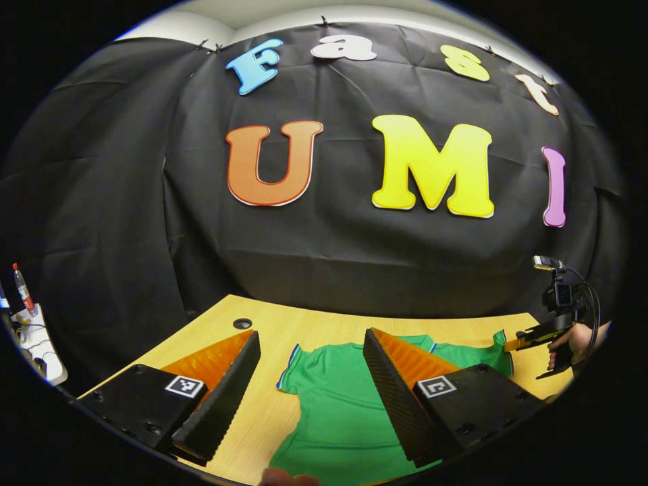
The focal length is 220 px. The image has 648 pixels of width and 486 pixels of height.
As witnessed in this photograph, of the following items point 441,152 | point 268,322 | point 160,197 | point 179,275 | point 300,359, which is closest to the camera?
point 300,359

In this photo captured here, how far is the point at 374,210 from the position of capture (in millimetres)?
520

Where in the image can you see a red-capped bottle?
[22,286]

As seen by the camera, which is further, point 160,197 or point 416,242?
point 160,197

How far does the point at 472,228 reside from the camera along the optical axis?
46.8 centimetres

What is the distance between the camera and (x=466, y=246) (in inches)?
19.01

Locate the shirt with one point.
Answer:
(333,411)

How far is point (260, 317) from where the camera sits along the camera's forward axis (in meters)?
0.551

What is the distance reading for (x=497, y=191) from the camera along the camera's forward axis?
16.70 inches

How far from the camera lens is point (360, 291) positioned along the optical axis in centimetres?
57.8

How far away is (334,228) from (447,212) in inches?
11.75

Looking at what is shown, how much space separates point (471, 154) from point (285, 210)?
1.754 ft

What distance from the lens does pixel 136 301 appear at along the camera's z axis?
1.663 ft

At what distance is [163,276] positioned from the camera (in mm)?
609

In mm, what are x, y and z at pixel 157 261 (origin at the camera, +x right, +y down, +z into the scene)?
(-581, 71, 590)

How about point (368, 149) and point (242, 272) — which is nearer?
point (368, 149)

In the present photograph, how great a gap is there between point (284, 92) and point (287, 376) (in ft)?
2.799

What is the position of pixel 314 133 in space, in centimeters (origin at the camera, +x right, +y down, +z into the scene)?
(-2.4, -34.1, 52.1)

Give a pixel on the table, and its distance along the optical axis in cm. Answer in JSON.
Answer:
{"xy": [241, 324], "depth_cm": 50.4}

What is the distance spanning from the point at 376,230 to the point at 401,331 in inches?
12.29
